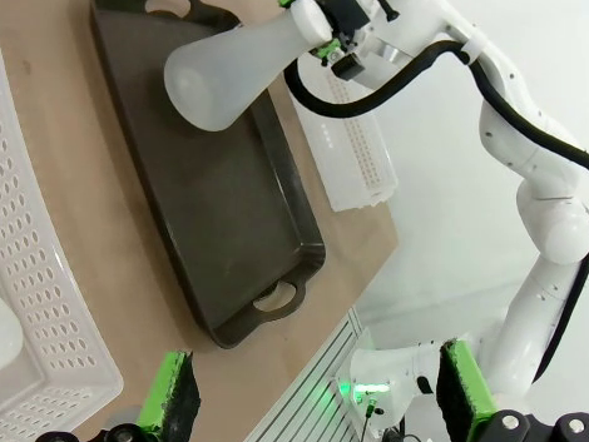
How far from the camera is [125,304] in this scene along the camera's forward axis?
36.3 centimetres

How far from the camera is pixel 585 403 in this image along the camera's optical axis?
1.573 m

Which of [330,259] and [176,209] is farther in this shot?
[330,259]

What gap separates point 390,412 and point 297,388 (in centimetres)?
30.2

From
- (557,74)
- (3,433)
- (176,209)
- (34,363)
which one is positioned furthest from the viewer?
(557,74)

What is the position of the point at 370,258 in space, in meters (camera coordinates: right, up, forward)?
(0.149, -0.074, 0.882)

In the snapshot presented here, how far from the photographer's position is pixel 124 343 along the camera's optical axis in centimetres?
35.0

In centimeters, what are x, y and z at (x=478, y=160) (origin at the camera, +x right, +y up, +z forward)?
(65.3, 21.5, 151.8)

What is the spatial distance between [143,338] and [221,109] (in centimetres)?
25.0

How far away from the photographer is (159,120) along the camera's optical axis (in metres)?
0.455

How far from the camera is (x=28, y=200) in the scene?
241mm

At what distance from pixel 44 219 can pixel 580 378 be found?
77.65 inches

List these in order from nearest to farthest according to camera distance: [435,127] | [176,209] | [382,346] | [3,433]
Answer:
1. [3,433]
2. [176,209]
3. [435,127]
4. [382,346]

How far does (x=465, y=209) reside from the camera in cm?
159.9

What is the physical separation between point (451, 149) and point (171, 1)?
1255mm

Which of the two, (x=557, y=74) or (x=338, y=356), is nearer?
(x=338, y=356)

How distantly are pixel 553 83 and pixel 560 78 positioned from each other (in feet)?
0.109

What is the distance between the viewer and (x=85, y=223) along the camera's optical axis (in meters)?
0.348

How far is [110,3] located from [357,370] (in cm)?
90.0

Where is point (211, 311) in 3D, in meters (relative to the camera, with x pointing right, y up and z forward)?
(-0.085, -0.092, 0.451)

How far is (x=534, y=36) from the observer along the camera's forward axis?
1.289 metres

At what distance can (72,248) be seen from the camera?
1.085ft

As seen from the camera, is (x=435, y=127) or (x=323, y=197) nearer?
(x=323, y=197)
